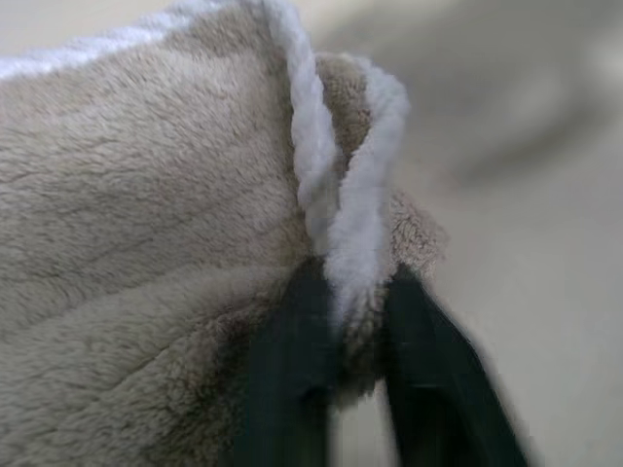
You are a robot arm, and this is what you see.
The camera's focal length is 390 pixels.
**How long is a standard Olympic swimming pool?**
50 metres

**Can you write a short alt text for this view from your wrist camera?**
Close-up of a robot gripper's dark fingertips at a corner of a soft, fuzzy cloth.

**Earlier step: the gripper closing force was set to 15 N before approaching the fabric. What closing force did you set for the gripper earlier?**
I set the gripper closing force to 15 N.

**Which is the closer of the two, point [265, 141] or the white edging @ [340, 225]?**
The white edging @ [340, 225]

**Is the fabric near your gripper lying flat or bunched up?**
bunched up

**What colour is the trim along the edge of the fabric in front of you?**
white

